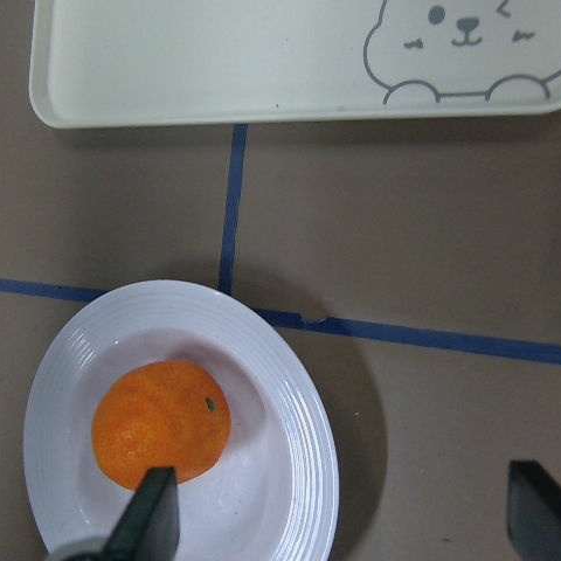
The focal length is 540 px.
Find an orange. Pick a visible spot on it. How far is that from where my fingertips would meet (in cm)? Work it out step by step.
Where the fingertips would meet: at (339, 476), depth ≈ 16.0 cm
Orange: at (163, 415), depth ≈ 28.7 cm
Ahead = object depth − fingertip depth = 28.7 − 16.0 = 12.7 cm
Right of the fingertips ≈ -8.4 cm
Down from the fingertips ≈ 1.4 cm
Distance = √(ahead² + right² + down²) = √(12.7² + (-8.4)² + 1.4²) = 15.3 cm
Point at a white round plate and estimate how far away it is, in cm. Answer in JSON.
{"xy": [264, 503], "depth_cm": 32.4}
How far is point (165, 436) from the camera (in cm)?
28.5
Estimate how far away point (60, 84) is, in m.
0.399
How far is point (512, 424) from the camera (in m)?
0.286
